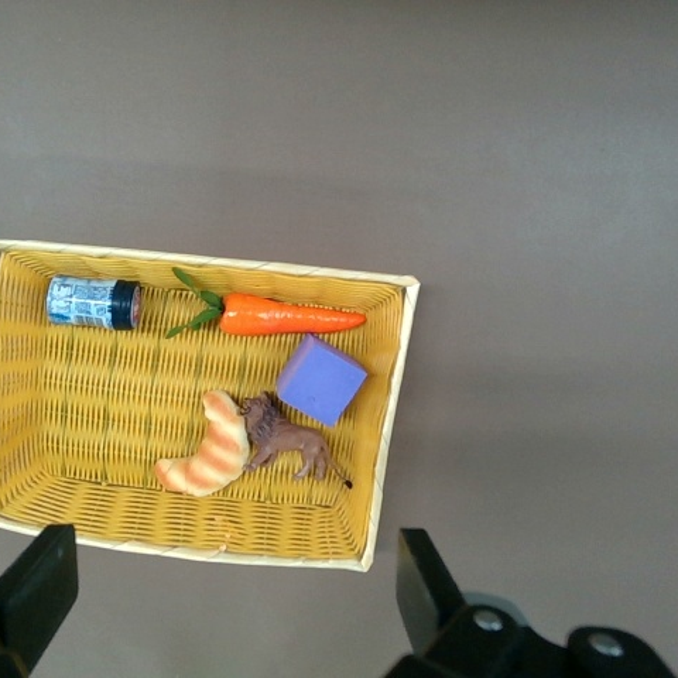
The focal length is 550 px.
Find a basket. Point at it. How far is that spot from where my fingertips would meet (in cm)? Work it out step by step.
Where the fingertips would meet: at (242, 540), depth ≈ 16.4 cm
Basket: at (85, 403), depth ≈ 57.1 cm
Ahead = object depth − fingertip depth = 57.1 − 16.4 = 40.7 cm
Right of the fingertips ≈ -19.2 cm
Down from the fingertips ≈ 0.5 cm
Total distance = √(ahead² + right² + down²) = √(40.7² + (-19.2)² + 0.5²) = 45.0 cm
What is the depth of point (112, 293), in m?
0.506
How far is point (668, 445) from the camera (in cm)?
57.8
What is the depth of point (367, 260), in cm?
54.9
